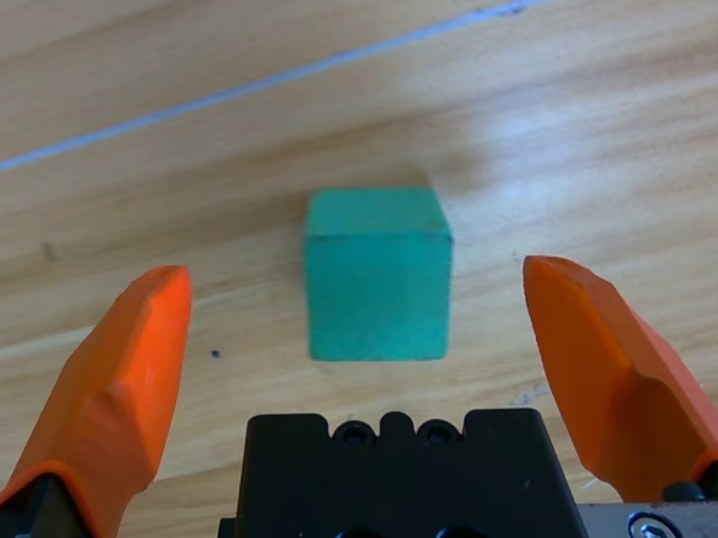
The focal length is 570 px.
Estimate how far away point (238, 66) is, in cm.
17.3
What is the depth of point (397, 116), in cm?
17.7
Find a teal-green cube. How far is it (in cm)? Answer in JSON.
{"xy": [377, 240], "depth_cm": 15.0}
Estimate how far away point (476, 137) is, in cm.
17.9
